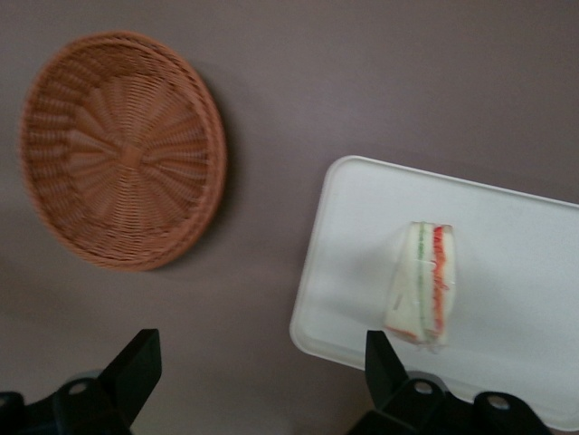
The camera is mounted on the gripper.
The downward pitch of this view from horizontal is 77 deg.
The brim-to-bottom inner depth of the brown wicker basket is 4.6 cm.
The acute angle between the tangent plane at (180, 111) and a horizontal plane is 8 deg.
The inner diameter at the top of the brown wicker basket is 27.2 cm.
